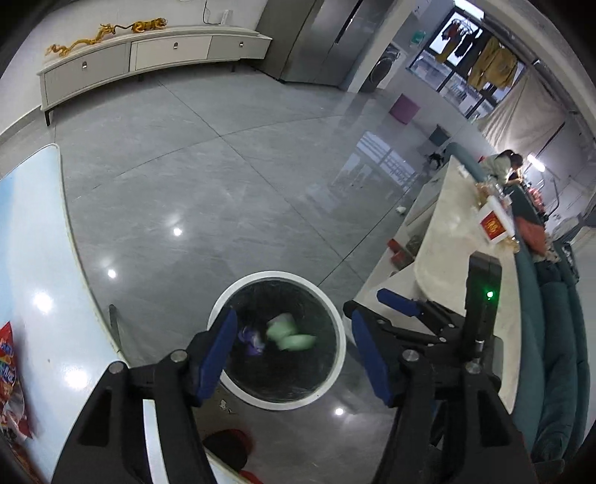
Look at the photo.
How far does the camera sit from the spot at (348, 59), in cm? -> 175.1 centimetres
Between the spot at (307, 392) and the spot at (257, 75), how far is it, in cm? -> 223.1 centimetres
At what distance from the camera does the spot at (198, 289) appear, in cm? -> 61.5 centimetres
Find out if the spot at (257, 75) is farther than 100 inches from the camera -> No
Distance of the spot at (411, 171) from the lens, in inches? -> 65.6 inches
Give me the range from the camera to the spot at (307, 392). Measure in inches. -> 13.8 inches
